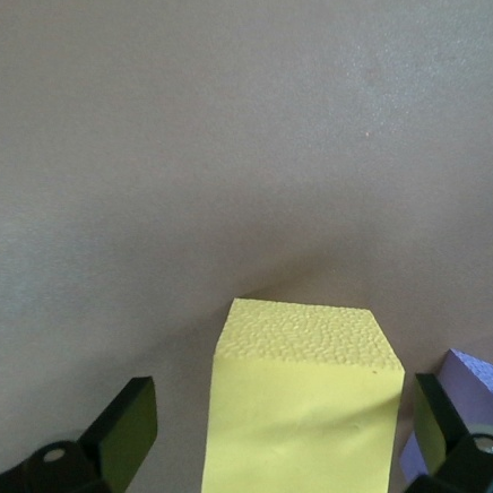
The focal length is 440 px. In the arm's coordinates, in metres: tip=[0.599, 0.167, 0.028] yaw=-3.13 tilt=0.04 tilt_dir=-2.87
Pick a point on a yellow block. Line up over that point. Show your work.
Yellow block: pixel (306, 382)
Where the gripper would land: (284, 382)
Error right in the picture: about 0.008 m
Error up in the picture: about 0.012 m
Picture right, in the arm's axes = (cos(yaw), sin(yaw)) = (cos(-3.13), sin(-3.13)) = (-1.000, -0.012)
Picture up, in the arm's axes = (-sin(yaw), cos(yaw)) = (0.012, -1.000)
Move = error right * picture right + error up * picture up = 0.008 * (-1.000, -0.012) + 0.012 * (0.012, -1.000) = (-0.008, -0.012) m
Goal = tip + move = (0.599, 0.167) + (-0.008, -0.012) = (0.591, 0.155) m
Length of the move = sqrt((-0.008)^2 + (-0.012)^2) = 0.014 m
Lined up to begin with (within 0.02 m)? 0.014 < 0.02, so yes
